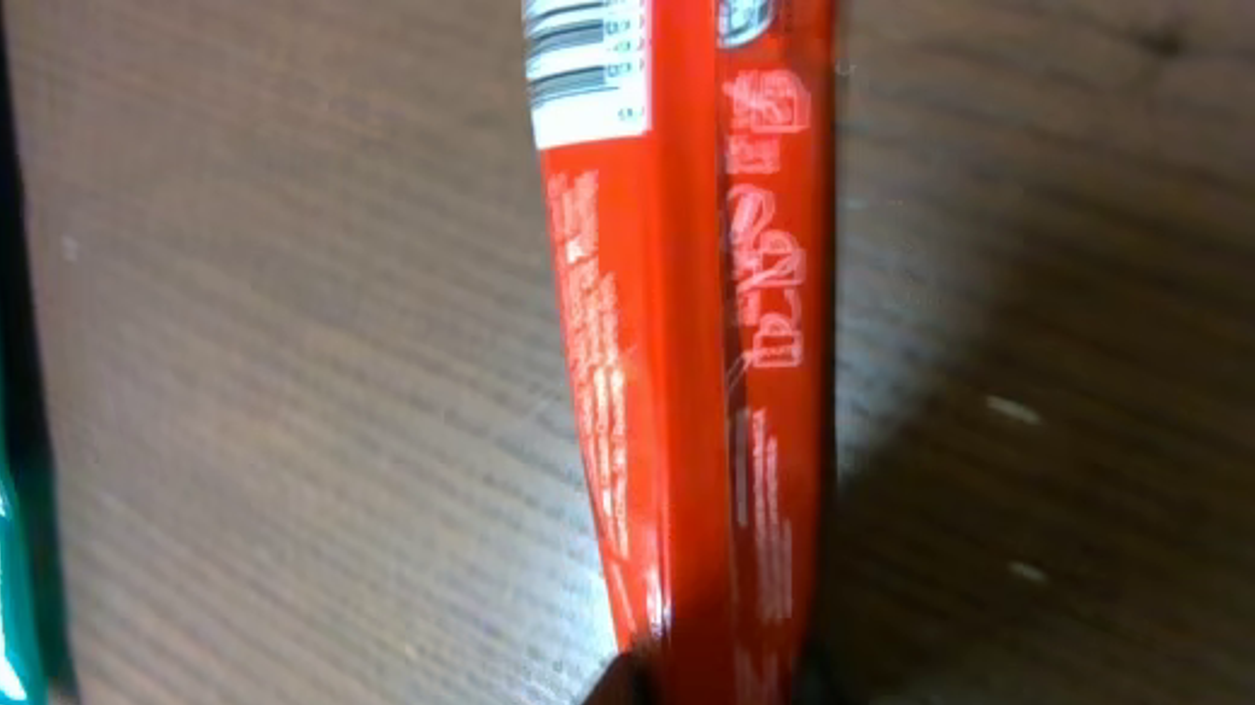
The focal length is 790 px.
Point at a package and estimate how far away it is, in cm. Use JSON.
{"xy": [679, 83], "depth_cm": 7.2}
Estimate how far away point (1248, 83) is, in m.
0.07
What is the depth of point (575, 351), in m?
0.08
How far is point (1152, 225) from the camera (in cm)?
7.2
